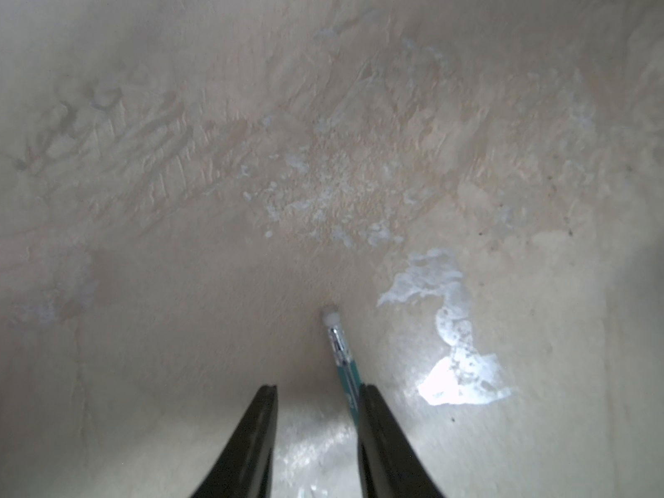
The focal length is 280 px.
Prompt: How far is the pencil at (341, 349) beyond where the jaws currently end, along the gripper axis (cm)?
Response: 1.1 centimeters

